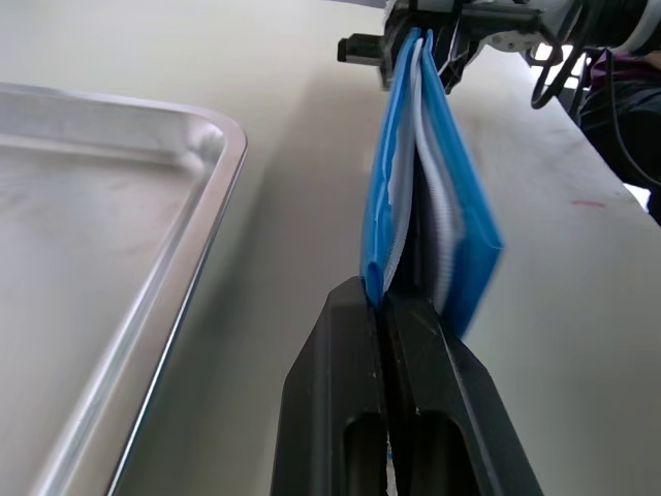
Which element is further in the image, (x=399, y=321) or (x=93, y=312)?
(x=93, y=312)

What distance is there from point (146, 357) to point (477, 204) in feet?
0.32

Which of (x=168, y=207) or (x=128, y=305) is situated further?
(x=168, y=207)

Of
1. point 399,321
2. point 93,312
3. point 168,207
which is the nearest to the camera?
point 399,321

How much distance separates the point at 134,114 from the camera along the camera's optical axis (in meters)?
0.24

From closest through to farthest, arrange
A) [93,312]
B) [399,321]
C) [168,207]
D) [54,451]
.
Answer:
1. [399,321]
2. [54,451]
3. [93,312]
4. [168,207]

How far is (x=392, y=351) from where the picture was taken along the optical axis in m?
0.07

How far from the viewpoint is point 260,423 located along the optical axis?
130mm

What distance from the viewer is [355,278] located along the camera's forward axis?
8.5 cm

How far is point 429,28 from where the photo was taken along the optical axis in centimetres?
21.2

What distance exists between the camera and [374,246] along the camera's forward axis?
0.266ft

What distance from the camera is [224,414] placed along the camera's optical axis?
13.0 centimetres

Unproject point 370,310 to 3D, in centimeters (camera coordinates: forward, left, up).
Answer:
(7.5, -0.7, -1.2)

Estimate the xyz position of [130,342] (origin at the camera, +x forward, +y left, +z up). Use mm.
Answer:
(145, 73, -34)

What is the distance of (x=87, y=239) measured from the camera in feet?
0.61

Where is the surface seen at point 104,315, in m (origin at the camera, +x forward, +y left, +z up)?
(0.153, 0.087, -0.026)

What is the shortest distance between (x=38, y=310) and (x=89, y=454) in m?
0.08

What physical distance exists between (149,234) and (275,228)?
5.9cm

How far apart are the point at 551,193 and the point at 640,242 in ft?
0.18

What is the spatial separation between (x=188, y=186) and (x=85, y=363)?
11.0 centimetres

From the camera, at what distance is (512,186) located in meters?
0.26

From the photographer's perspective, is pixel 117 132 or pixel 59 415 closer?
pixel 59 415

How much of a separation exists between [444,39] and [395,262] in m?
0.18
